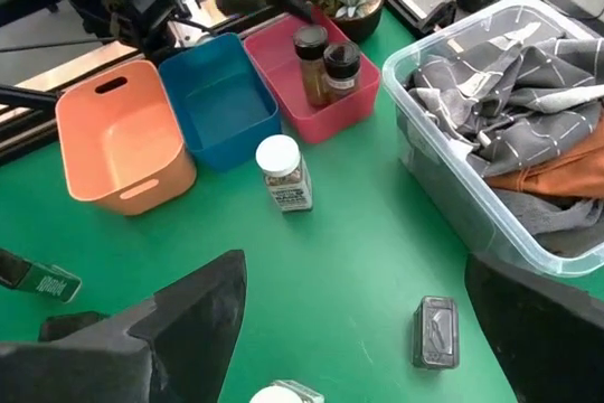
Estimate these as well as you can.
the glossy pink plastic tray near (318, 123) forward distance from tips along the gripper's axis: 38.1cm
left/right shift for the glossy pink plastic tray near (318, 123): left 1.9cm
